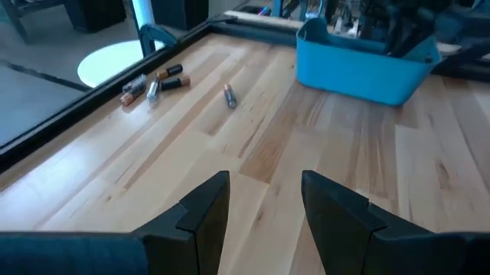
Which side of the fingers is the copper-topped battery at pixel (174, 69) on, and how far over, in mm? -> 139 mm to the left
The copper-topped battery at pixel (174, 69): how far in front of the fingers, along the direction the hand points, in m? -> 0.36 m
